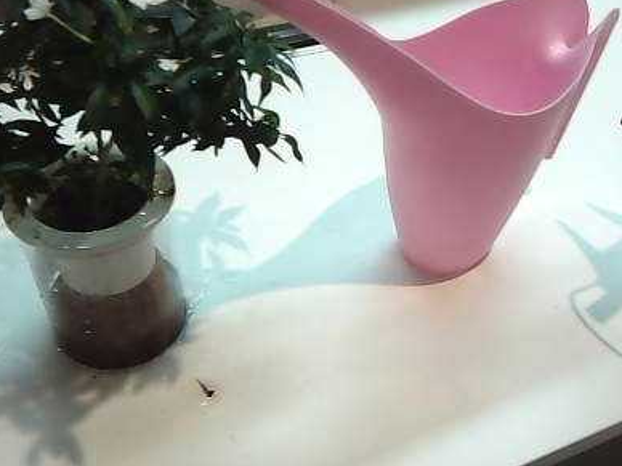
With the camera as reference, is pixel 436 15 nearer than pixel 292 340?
No

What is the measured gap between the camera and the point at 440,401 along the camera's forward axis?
1.784 ft

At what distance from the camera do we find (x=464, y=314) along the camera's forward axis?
0.603 meters

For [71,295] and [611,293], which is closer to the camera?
[71,295]

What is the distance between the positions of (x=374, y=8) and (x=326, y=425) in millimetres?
625

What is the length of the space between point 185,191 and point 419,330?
0.876 ft

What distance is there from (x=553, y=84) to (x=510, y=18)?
63mm

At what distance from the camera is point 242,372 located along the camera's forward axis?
1.833 feet

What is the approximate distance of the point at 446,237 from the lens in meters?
0.589

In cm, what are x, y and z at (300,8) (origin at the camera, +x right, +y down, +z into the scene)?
(-0.6, -12.9, 42.1)

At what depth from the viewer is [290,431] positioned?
0.523 metres

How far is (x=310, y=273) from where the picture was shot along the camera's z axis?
0.632 metres

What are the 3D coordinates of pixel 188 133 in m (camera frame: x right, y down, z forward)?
(-0.068, -0.055, 0.410)

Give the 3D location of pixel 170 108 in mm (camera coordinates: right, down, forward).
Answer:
(-75, -67, 394)

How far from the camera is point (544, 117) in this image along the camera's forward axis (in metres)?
0.501

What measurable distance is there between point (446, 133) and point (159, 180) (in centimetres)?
19.9

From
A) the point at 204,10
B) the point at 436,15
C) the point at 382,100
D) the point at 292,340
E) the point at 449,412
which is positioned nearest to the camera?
the point at 204,10

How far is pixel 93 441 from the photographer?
1.695 feet

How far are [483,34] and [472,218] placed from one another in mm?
147

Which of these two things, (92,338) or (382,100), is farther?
(92,338)

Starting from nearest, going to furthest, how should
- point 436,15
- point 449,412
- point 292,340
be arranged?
point 449,412 → point 292,340 → point 436,15

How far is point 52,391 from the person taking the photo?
1.785ft

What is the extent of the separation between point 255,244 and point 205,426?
0.611 ft
